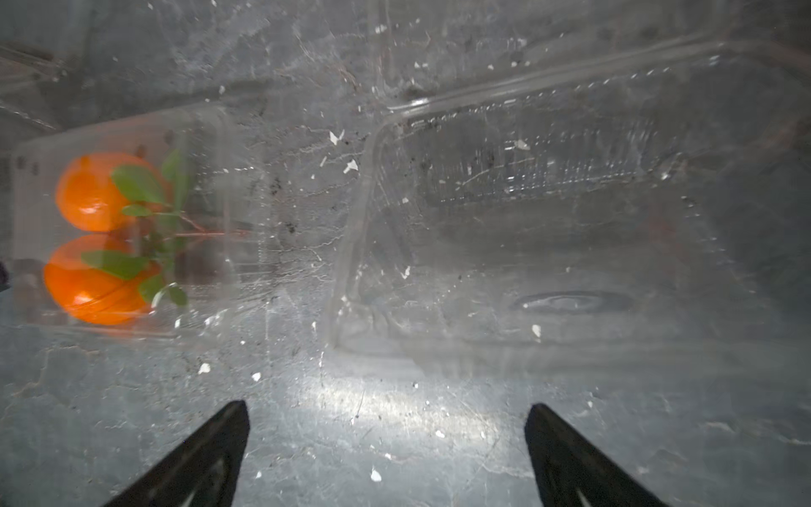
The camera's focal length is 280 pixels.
Question: Suppose a hand presses on the camera-view left side of the lid at (469,43) and shoves it sideways; will the lid at (469,43) go toward the gripper or away from the gripper?
1: toward the gripper
2: away from the gripper
Answer: 2

Question: Laying a cloth over one half of the frame, right or left, which half leaves the orange at (99,298) uncovered?
1: left
2: right
Answer: 2

Question: Suppose a half-photo thumbnail must exclude the part of the container at (578,224). Which half, right or left, should it show?
1: right
2: left
Answer: 2

Question: Would at least one of these be false in the camera view: 'the orange at (99,298) is right of the gripper', 'the gripper is left of the orange at (99,298)'?
1: no
2: yes
Answer: 2

